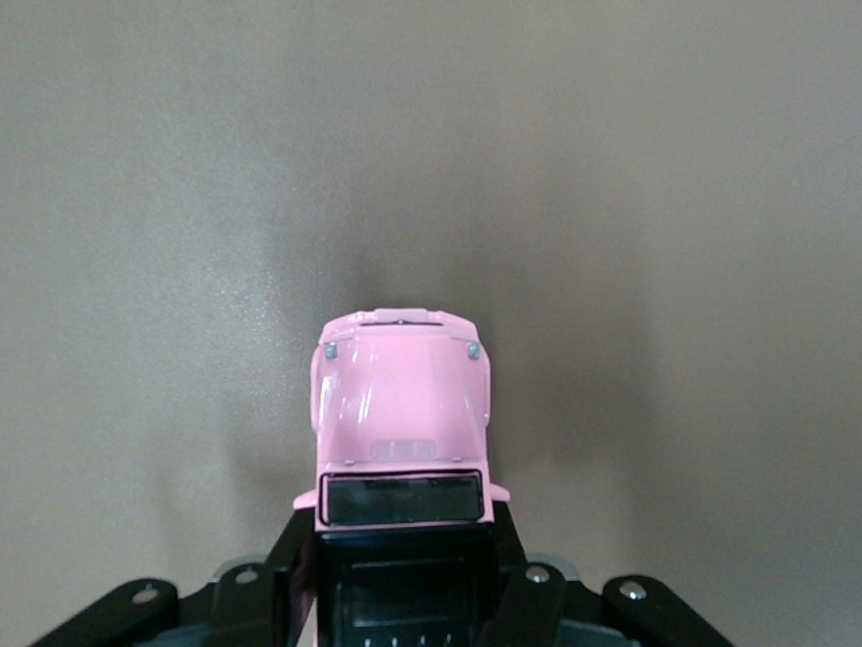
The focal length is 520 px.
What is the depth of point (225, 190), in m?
0.175
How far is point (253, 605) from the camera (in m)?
0.102
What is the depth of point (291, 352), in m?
0.179
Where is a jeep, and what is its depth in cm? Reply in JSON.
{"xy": [403, 405], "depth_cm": 14.2}
